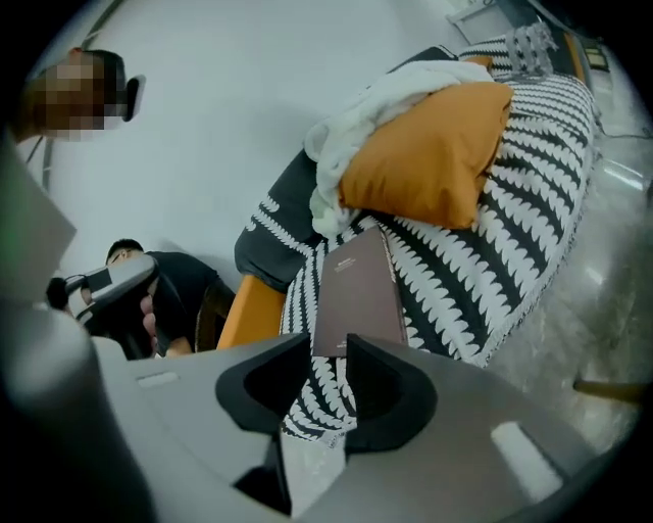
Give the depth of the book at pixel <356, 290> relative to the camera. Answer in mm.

259 mm.

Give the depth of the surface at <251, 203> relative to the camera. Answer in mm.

594 mm.

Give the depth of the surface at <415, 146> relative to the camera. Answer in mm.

184 mm.

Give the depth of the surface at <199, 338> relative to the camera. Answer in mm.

377 mm.

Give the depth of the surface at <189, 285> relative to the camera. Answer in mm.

439 mm.

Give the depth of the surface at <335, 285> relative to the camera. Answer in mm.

307 mm.

